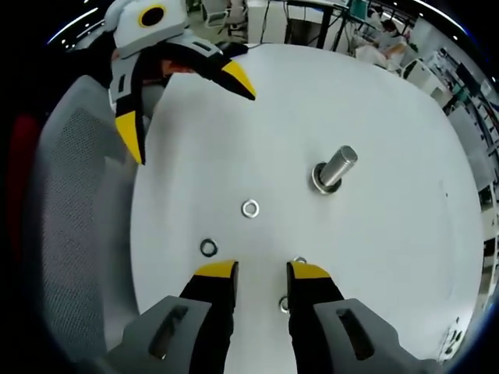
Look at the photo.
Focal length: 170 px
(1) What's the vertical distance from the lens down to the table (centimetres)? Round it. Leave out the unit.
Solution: 17
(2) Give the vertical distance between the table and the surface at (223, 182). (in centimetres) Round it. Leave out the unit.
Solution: 0
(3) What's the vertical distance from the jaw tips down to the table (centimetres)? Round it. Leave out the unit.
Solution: 3
